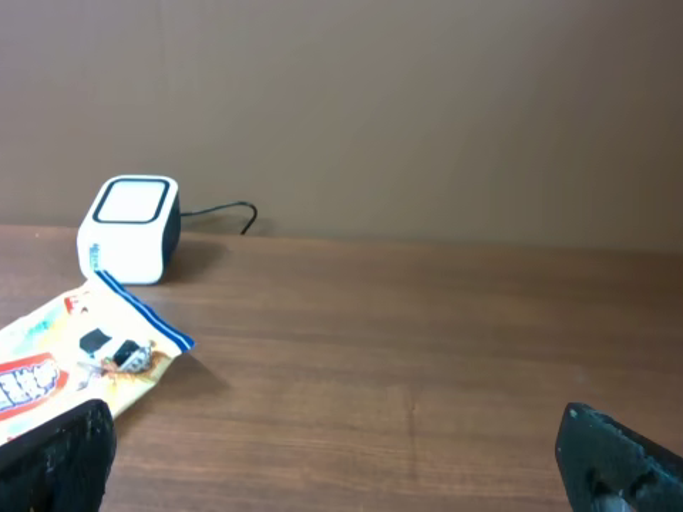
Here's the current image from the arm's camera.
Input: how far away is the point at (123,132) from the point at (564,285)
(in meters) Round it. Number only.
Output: 0.58
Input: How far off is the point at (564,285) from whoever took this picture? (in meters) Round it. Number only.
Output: 0.55
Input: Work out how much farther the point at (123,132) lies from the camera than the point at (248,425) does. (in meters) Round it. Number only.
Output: 0.26
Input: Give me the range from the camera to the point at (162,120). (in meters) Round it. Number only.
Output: 0.58
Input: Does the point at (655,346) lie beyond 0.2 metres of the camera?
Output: Yes
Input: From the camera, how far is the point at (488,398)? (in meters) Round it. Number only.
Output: 0.37
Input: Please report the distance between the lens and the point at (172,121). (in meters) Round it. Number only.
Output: 0.58
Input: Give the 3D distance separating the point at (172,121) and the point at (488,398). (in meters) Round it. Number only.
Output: 0.49
